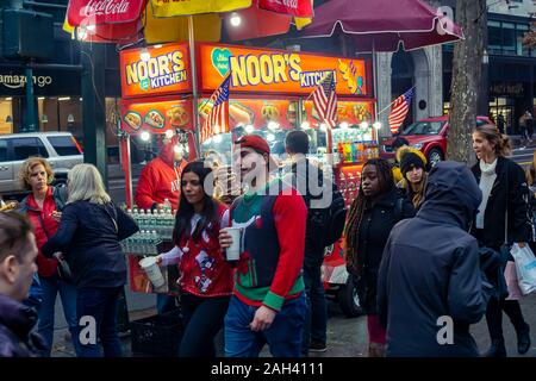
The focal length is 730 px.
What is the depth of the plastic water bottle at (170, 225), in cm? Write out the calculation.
Endpoints: (170, 210), (168, 237)
Real span ≈ 25.2 cm
Span in the image = √((170 - 168)² + (237 - 210)²) = 27 px
Depth = focal length · real span / span in the image = 730 · 25.2 / 27 = 681.3 cm
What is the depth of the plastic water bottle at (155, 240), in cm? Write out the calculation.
Endpoints: (155, 230), (156, 254)
Real span ≈ 21.3 cm
Span in the image = √((156 - 155)² + (254 - 230)²) = 24 px
Depth = focal length · real span / span in the image = 730 · 21.3 / 24 = 647.9 cm
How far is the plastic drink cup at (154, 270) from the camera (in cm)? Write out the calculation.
Endpoints: (147, 256), (160, 288)
Real span ≈ 25.9 cm
Span in the image = √((160 - 147)² + (288 - 256)²) = 35 px
Depth = focal length · real span / span in the image = 730 · 25.9 / 35 = 540.2 cm
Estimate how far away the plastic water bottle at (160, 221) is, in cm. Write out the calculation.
Endpoints: (162, 210), (162, 236)
Real span ≈ 24.2 cm
Span in the image = 236 - 210 = 26 px
Depth = focal length · real span / span in the image = 730 · 24.2 / 26 = 679.5 cm
